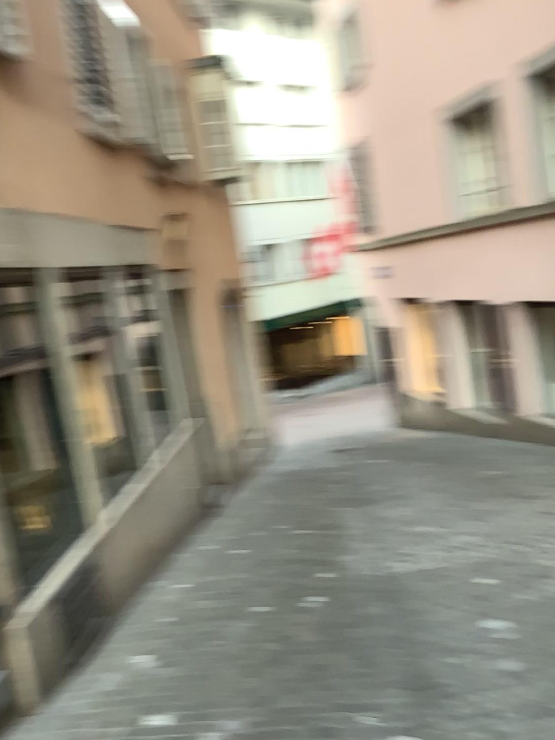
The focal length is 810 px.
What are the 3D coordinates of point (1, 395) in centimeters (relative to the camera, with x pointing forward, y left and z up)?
(412, 142, -13)

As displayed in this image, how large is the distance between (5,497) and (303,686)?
5.66ft

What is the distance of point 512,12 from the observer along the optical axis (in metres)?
3.83

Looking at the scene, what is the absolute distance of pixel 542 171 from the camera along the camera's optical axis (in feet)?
12.0

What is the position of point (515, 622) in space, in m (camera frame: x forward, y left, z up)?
(4.08, -1.21, -1.27)

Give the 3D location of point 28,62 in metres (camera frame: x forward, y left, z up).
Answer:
(4.93, 1.51, 1.86)

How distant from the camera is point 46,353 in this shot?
4790 millimetres

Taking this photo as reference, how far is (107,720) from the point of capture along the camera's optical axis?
11.5 ft

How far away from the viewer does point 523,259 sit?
466 centimetres

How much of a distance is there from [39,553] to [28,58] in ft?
9.72

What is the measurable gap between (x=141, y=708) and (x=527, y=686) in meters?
1.69

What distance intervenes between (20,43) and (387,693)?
414 cm

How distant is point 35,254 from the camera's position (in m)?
4.73

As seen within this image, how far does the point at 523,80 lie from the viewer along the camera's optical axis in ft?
12.0

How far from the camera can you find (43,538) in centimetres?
441

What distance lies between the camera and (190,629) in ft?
15.1
